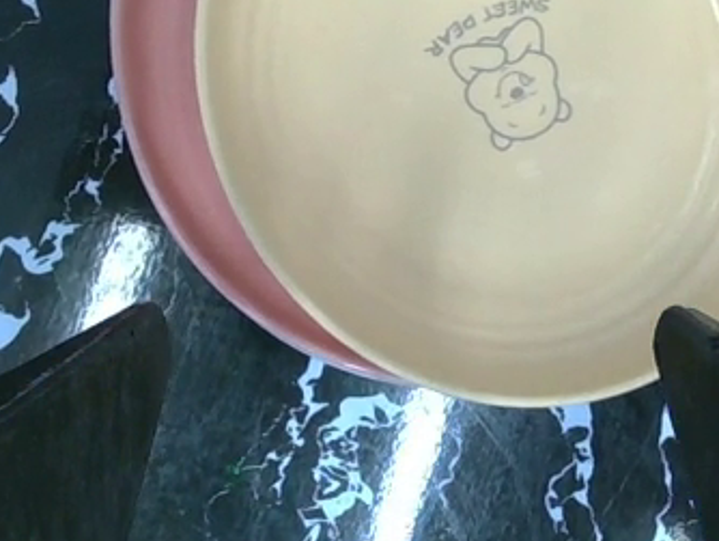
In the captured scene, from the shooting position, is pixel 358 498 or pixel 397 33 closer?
pixel 397 33

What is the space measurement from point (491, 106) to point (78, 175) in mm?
153

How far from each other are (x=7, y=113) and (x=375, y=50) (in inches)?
5.57

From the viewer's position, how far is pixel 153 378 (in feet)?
0.478

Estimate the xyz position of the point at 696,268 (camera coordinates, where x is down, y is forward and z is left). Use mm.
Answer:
(-1, 265, -110)

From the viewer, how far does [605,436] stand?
0.335 meters

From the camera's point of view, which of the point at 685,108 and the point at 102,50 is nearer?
the point at 685,108

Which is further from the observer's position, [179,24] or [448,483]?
[448,483]

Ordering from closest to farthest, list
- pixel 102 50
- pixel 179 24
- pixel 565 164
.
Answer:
pixel 179 24
pixel 565 164
pixel 102 50

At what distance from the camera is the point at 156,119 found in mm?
240

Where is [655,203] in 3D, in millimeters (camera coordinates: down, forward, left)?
(-22, 270, -98)

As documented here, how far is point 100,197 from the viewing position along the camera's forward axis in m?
0.313

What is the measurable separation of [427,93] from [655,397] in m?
0.166

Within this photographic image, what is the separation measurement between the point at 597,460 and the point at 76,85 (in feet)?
0.808

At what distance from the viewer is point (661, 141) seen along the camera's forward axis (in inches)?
10.60

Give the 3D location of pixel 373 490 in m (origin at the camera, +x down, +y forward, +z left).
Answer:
(0.084, 0.327, -0.006)

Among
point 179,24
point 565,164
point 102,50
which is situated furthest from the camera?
point 102,50

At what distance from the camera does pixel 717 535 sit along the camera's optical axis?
0.120m

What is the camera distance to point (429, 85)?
25.9 centimetres

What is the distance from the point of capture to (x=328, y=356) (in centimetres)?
25.4

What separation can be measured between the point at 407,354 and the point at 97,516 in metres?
0.126

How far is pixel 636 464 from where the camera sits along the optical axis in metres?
0.337

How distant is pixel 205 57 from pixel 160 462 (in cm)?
16.3
